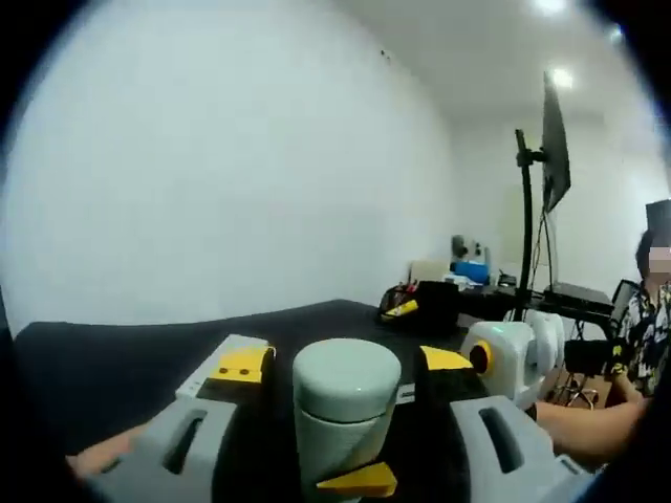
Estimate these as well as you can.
Along the camera's viewing axis, the spot at <387, 224> is 43.9 inches out.
The z-distance from the camera to the spot at <418, 243> is 55.1 inches.
The spot at <176, 350> is at a depth of 12.9 inches.
